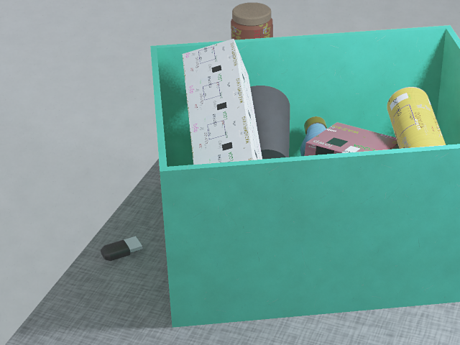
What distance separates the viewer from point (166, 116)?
1.329 metres

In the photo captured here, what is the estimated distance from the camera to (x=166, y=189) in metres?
1.041

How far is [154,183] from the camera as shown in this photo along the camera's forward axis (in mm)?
1402

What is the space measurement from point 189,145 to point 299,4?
8.335 ft

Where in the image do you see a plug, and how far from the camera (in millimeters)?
(121, 249), 1257 millimeters

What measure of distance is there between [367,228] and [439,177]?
3.85 inches

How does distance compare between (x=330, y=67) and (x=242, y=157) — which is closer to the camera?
(x=242, y=157)

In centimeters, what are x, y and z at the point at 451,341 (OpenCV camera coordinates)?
(25.3, 19.3, 111.8)

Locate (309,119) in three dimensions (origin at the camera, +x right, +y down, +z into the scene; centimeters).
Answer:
(10.7, -7.2, 132.4)

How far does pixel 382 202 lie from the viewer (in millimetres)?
1079

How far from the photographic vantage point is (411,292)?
1157mm

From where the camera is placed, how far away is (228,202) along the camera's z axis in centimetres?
105.9

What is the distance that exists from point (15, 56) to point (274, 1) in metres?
1.032

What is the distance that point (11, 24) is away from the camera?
3716 millimetres

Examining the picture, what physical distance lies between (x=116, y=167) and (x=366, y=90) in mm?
1618

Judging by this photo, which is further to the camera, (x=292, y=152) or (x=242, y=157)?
(x=292, y=152)

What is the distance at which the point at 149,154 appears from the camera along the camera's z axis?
9.582ft

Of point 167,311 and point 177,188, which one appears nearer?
point 177,188
